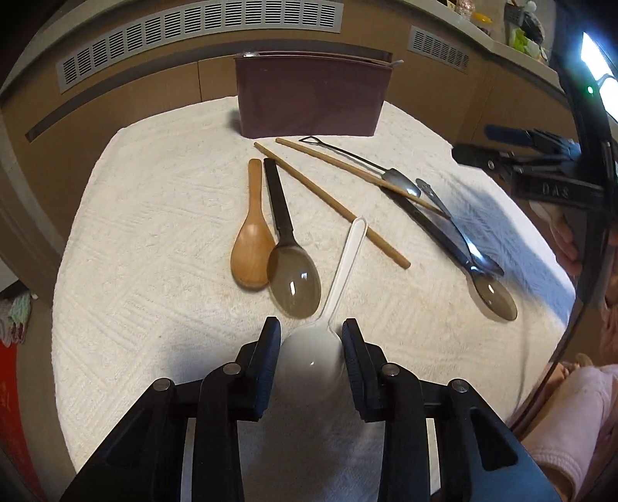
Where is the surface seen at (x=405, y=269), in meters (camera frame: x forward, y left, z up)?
(0.160, -0.068, -0.006)

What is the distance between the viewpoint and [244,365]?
0.08 m

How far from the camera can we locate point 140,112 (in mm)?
309

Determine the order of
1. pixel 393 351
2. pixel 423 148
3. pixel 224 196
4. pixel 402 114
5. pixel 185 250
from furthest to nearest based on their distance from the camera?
1. pixel 402 114
2. pixel 423 148
3. pixel 224 196
4. pixel 185 250
5. pixel 393 351

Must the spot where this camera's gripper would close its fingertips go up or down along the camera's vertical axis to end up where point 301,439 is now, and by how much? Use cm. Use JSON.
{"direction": "down", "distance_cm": 5.3}

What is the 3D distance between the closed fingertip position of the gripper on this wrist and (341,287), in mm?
30

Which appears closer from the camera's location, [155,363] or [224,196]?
[155,363]

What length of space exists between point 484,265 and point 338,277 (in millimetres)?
131

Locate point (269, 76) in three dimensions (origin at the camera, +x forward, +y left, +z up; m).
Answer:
(0.195, 0.043, 0.197)

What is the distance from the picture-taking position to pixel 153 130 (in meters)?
0.27

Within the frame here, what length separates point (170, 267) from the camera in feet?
0.47

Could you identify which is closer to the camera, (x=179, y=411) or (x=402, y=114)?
(x=179, y=411)

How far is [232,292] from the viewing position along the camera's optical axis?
13.7 centimetres

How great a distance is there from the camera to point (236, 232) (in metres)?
0.17

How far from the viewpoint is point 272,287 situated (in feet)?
0.44

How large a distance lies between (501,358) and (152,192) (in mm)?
330

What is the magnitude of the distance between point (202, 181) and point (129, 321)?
140mm

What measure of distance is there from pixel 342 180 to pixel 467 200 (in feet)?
0.52

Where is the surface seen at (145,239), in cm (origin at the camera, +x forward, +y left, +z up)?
(15.4, 12.8, 1.7)

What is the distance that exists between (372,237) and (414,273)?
0.134 feet

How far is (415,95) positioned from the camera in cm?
50.4

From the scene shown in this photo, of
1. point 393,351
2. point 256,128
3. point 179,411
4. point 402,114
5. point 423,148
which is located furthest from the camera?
point 402,114

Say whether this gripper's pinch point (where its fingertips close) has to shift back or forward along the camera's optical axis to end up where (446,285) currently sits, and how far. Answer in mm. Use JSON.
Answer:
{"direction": "forward", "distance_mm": 25}

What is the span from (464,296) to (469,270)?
0.03 metres

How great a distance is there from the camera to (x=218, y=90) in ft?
1.16

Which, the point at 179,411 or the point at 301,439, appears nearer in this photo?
the point at 179,411

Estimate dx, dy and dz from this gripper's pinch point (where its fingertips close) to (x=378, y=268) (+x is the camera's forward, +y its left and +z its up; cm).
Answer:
(2.7, -4.7, 3.0)
